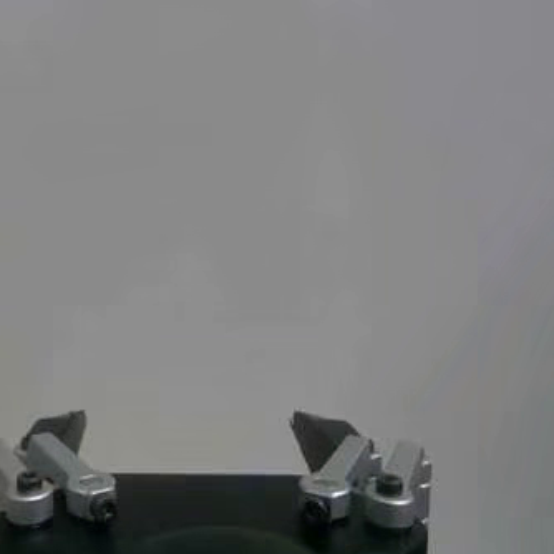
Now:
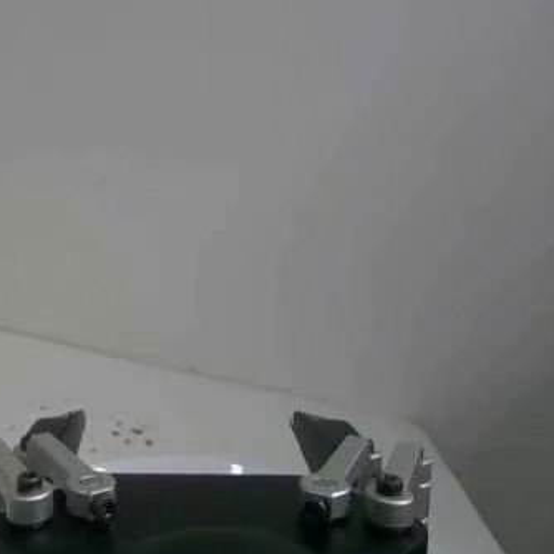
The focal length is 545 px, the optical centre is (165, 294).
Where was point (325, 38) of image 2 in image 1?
[400, 229]
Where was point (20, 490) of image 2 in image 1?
on the gripper
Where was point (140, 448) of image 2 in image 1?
out of view
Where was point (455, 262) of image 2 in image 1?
out of view
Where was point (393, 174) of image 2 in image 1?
[507, 361]
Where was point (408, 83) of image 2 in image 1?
[504, 263]
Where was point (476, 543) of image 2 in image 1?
out of view
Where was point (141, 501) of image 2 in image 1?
on the gripper
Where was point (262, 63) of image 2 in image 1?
[335, 261]
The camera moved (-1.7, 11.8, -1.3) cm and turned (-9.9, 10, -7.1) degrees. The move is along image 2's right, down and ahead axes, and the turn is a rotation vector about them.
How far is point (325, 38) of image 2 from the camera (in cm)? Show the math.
In image 1: (400, 229)
Lens distortion: small
Corrected for the turn = (400, 229) rotated by (9.9, -10, 7.1) degrees = (311, 161)
Shift in y = 161 - 38 = 123 px
Pixels from centre = 161 - 294 = -133 px
Depth = (focal length * move down - pixels from centre * move ahead) / shift = (545 * 11.8 - (-133) * (-1.3)) / 123 = (6431 - 172.9) / 123 = 6258.1 / 123 = 50.9 cm
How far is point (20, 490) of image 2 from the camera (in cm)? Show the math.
In image 1: it moves with the camera, so can't triangulate
Depth ≈ 14.5 cm
